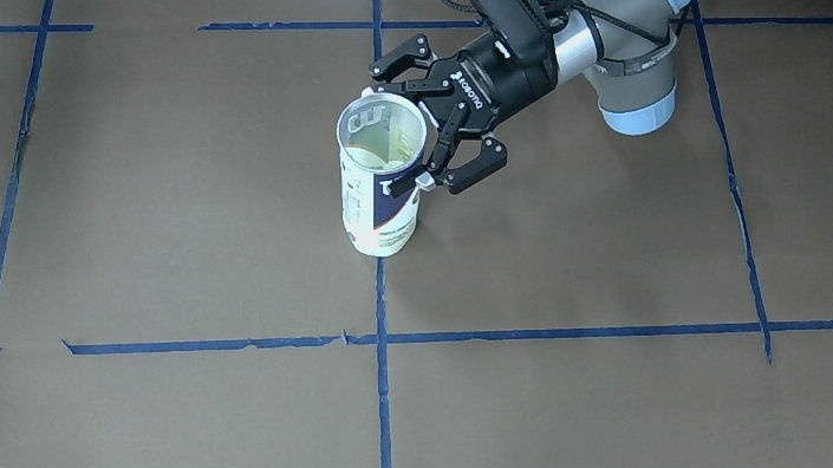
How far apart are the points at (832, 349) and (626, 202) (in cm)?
26.0
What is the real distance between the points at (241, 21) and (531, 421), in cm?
57.9
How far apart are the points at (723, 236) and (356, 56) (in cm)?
46.8
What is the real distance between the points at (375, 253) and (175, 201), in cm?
22.6
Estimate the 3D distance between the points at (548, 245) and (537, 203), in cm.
5.3
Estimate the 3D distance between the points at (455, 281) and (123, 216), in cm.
36.1
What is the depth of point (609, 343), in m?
0.84
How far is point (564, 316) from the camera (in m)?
0.85
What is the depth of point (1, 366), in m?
0.81
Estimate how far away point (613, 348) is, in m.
0.84
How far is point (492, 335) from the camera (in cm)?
84.1
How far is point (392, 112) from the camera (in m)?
0.73
